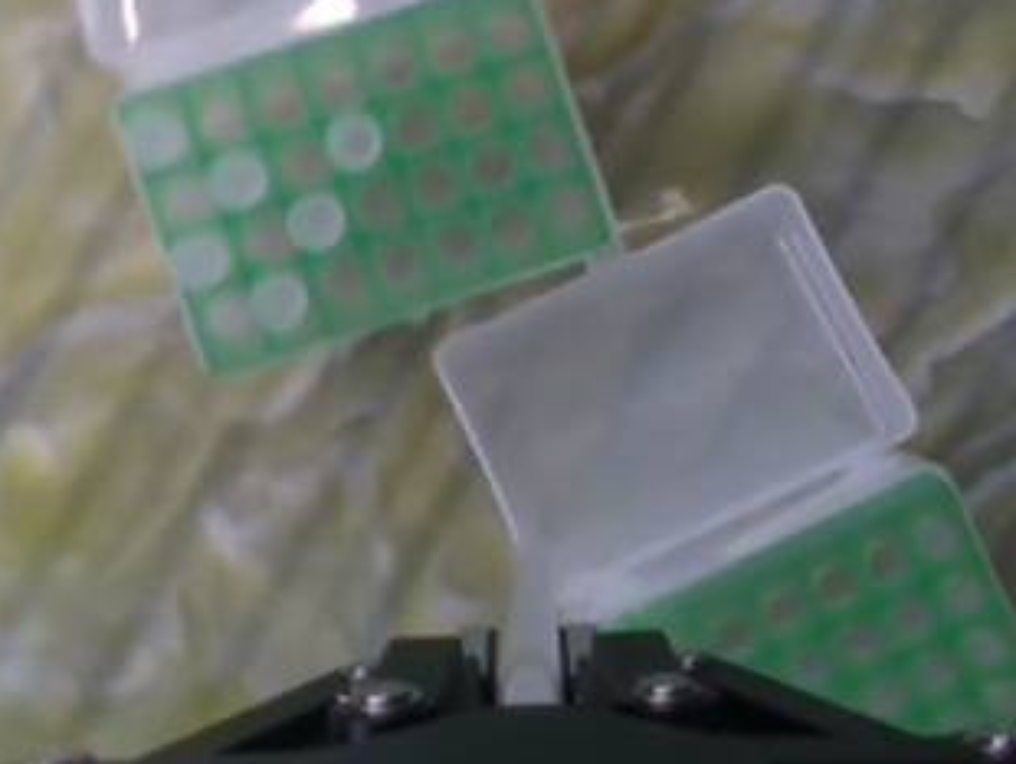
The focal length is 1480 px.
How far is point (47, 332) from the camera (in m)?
0.545
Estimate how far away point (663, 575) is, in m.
0.441
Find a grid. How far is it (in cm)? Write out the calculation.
Position in the image: (365, 165)
Opposite edges: (161, 242), (576, 109)
Size in the image = sqrt((576 - 161)^2 + (242 - 109)^2) = 436 px
Real size ≈ 12.1 cm
Distance from the camera = focal length * real size / size in the image = 1480 * 12.1 / 436 = 41.1 cm
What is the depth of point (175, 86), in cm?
40.9
